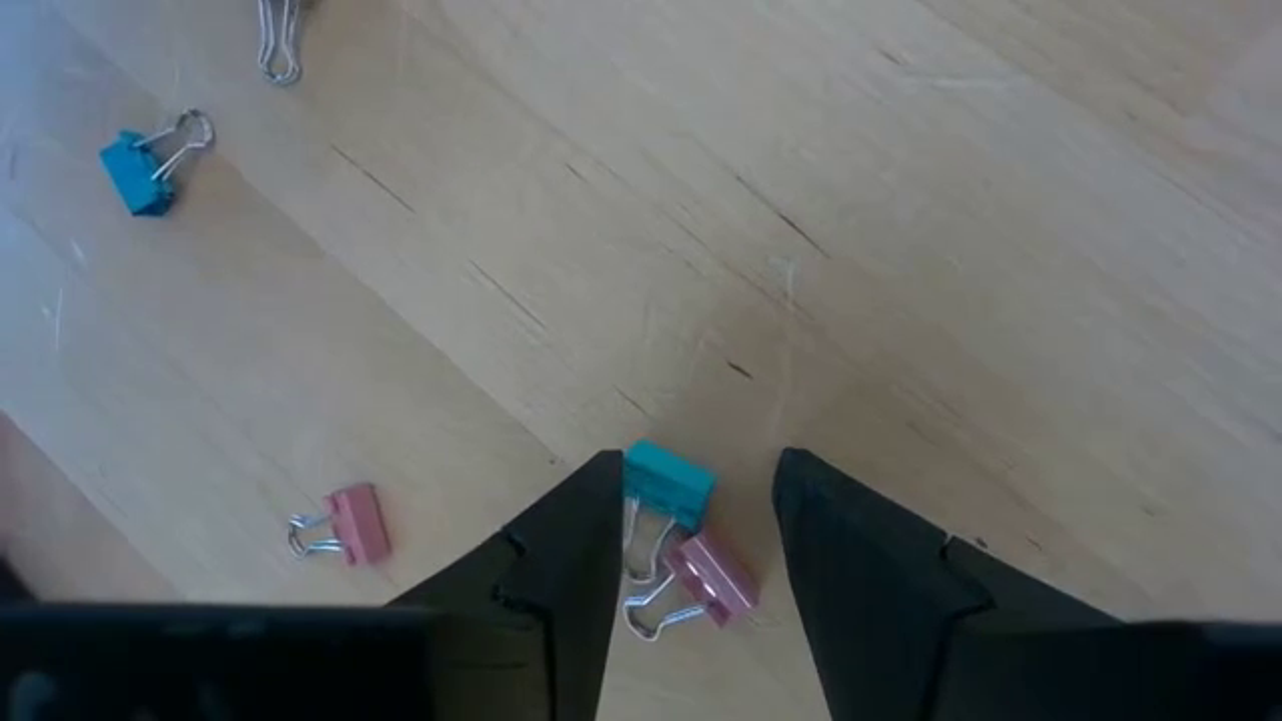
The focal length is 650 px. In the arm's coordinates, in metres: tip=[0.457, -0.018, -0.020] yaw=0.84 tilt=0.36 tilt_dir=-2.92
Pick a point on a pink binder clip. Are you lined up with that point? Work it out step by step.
Pink binder clip: at (353, 517)
Spot straight below the gripper: (706, 479)
Gap right in the image ≈ -0.053 m
Gap up in the image ≈ -0.003 m
Image right, in the arm's axes = (cos(yaw), sin(yaw)) = (cos(0.84), sin(0.84)) = (0.667, 0.745)
Image up, in the arm's axes = (-sin(yaw), cos(yaw)) = (-0.745, 0.667)
Move = gap right · image right + gap up · image up = -0.053 · (0.667, 0.745) + (-0.003) · (-0.745, 0.667) = (-0.033, -0.041) m
Goal = tip + move = (0.457, -0.018) + (-0.033, -0.041) = (0.424, -0.059) m
Distance to move = √((-0.033)² + (-0.041)²) = 0.053 m
Lined up (within 0.02 m)? 0.053 ≥ 0.02, so no
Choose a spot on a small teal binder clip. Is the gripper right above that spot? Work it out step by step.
Small teal binder clip: at (141, 173)
Spot straight below the gripper: (706, 479)
Gap right in the image ≈ -0.094 m
Gap up in the image ≈ 0.053 m
Image right, in the arm's axes = (cos(yaw), sin(yaw)) = (cos(0.84), sin(0.84)) = (0.667, 0.745)
Image up, in the arm's axes = (-sin(yaw), cos(yaw)) = (-0.745, 0.667)
Move = gap right · image right + gap up · image up = -0.094 · (0.667, 0.745) + 0.053 · (-0.745, 0.667) = (-0.102, -0.035) m
Goal = tip + move = (0.457, -0.018) + (-0.102, -0.035) = (0.355, -0.053) m
Distance to move = √((-0.102)² + (-0.035)²) = 0.108 m
Lined up (within 0.02 m)? 0.108 ≥ 0.02, so no
